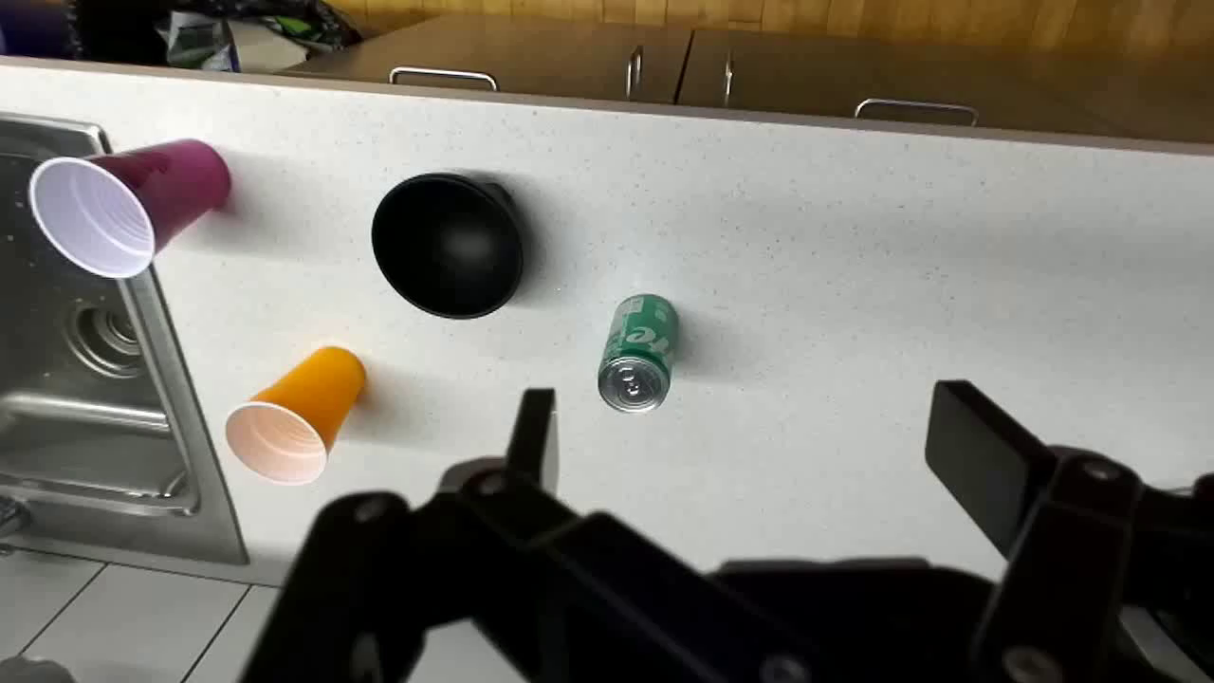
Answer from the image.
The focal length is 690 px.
If you rotated the image a half turn, which side of the purple cup at 86,191 would the green can at 642,340 be on, right or left?
Answer: Left
Is this statement false or true: the green can at 642,340 is not to the right of the purple cup at 86,191?
Answer: False
